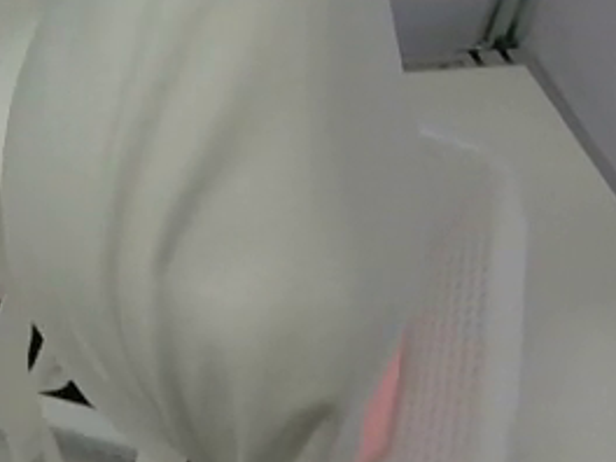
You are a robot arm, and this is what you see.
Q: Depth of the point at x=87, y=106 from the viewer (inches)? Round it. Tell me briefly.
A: The range from the camera to the point at x=87, y=106 is 5 in.
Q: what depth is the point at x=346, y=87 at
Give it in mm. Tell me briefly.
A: The camera sees the point at x=346, y=87 at a depth of 111 mm.
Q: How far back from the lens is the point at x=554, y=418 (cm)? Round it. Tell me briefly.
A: The z-distance from the camera to the point at x=554, y=418 is 57 cm.
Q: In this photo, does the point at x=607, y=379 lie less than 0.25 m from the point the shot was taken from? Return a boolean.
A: False
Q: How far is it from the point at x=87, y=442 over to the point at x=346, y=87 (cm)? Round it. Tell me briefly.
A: The Euclidean distance from the point at x=87, y=442 to the point at x=346, y=87 measures 36 cm.
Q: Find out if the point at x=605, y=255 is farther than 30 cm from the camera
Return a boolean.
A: True
